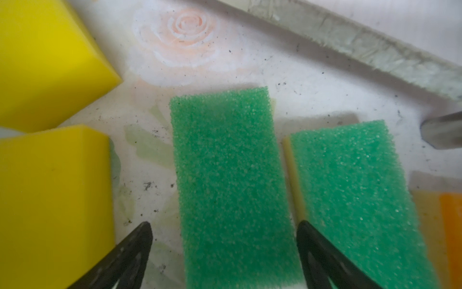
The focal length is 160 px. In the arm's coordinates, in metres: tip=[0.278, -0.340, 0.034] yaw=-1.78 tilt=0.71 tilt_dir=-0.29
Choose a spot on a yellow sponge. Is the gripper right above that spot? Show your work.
Yellow sponge: at (56, 224)
Where the gripper would land: (223, 233)
Offset right in the image ≈ -0.088 m
Offset up in the image ≈ 0.007 m
Image right, in the arm's axes = (cos(yaw), sin(yaw)) = (cos(-1.78), sin(-1.78)) = (-0.208, -0.978)
Image up, in the arm's axes = (-sin(yaw), cos(yaw)) = (0.978, -0.208)
Move = offset right × image right + offset up × image up = -0.088 × (-0.208, -0.978) + 0.007 × (0.978, -0.208) = (0.025, 0.085) m
Target = tip + move = (0.278, -0.340) + (0.025, 0.085) = (0.303, -0.255) m
Distance to move = √(0.025² + 0.085²) = 0.089 m
Lined up (within 0.02 m)? 0.089 ≥ 0.02, so no
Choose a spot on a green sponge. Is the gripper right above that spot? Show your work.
Green sponge: at (239, 246)
Where the gripper would land: (223, 233)
Offset right in the image ≈ 0.009 m
Offset up in the image ≈ -0.006 m
Image right, in the arm's axes = (cos(yaw), sin(yaw)) = (cos(-1.78), sin(-1.78)) = (-0.208, -0.978)
Image up, in the arm's axes = (-sin(yaw), cos(yaw)) = (0.978, -0.208)
Move = offset right × image right + offset up × image up = 0.009 × (-0.208, -0.978) + (-0.006) × (0.978, -0.208) = (-0.008, -0.008) m
Target = tip + move = (0.278, -0.340) + (-0.008, -0.008) = (0.270, -0.348) m
Distance to move = √((-0.008)² + (-0.008)²) = 0.011 m
Lined up (within 0.02 m)? 0.011 < 0.02, so yes
